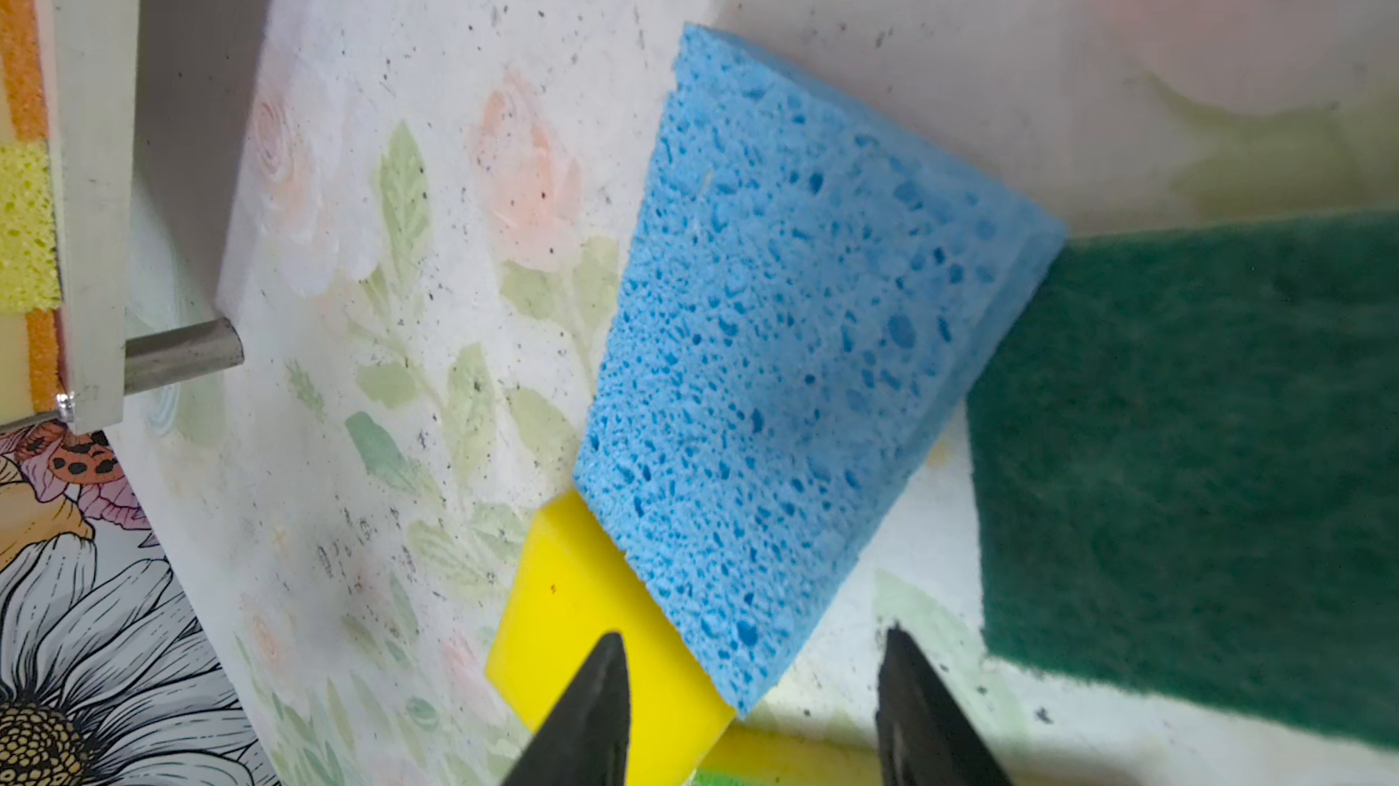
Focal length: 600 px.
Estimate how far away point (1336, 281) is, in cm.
7.4
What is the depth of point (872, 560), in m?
0.143
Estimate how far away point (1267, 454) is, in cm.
8.2
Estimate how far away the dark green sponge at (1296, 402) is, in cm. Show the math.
Physical size: about 6.9 cm
Endpoints: (1296, 220), (1296, 724)
Apparent size = 724 - 220 = 504 px
Distance from the camera = focal length * physical size / apparent size = 600 * 6.9 / 504 = 8.2 cm
